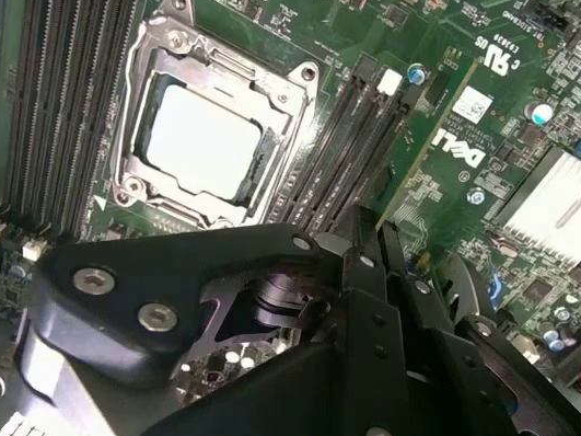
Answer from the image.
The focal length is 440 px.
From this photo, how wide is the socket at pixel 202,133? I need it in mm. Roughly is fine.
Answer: 77
